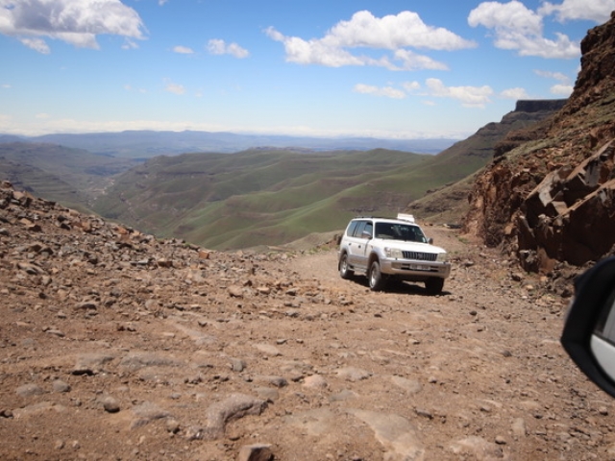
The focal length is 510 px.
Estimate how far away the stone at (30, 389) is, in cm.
457.8
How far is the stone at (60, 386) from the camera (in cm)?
475.8
